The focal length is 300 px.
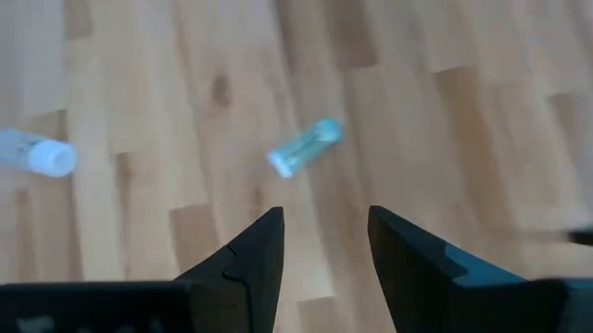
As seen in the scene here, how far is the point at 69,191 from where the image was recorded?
281mm

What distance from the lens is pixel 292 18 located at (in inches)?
11.32

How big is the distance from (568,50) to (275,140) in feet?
0.901

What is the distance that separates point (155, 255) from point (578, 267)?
35.9 centimetres

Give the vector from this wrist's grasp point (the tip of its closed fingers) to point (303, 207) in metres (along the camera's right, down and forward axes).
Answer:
(-0.010, 0.017, 0.155)

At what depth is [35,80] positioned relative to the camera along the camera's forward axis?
29.7cm

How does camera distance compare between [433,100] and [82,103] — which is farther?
[82,103]

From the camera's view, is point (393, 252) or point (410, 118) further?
point (410, 118)

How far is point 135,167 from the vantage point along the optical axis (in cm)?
27.9

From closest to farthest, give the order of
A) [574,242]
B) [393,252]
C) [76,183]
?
1. [393,252]
2. [574,242]
3. [76,183]

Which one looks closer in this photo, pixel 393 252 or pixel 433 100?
pixel 393 252

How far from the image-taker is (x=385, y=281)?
0.089 meters

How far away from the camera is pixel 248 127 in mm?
277

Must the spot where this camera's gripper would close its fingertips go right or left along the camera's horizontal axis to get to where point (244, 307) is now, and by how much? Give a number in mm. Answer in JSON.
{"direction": "left", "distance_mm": 22}

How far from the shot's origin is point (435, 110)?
0.877ft

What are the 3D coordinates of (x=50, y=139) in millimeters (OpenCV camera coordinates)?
(-245, -27, 288)

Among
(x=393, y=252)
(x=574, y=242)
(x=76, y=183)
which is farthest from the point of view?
(x=76, y=183)

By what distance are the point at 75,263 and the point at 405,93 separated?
33.8 cm

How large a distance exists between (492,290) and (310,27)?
0.931ft

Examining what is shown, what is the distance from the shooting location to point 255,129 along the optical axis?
0.276 m

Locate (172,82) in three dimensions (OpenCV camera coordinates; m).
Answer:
(-0.125, -0.081, 0.287)

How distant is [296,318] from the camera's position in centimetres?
25.3

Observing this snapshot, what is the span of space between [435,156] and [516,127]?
0.076 m

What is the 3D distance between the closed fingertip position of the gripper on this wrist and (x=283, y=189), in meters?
0.161

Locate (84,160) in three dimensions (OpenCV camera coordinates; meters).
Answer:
(-0.208, -0.006, 0.283)

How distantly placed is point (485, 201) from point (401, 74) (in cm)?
13.3

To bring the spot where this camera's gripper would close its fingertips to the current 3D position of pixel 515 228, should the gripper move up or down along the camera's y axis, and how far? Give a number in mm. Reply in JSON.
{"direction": "down", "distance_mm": 34}
